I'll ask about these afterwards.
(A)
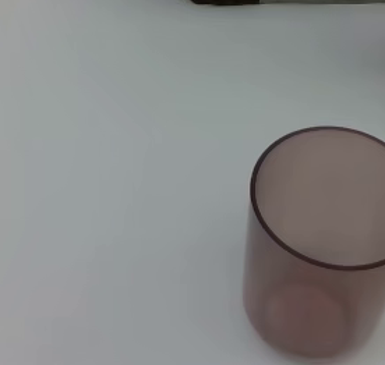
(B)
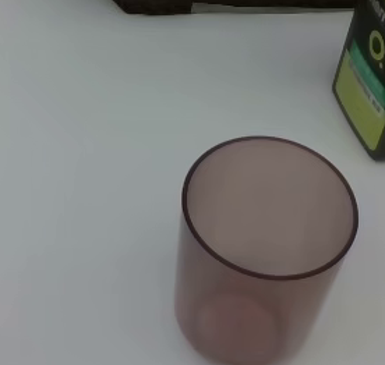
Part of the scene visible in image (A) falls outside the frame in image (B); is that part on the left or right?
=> left
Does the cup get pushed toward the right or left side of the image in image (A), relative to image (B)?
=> right
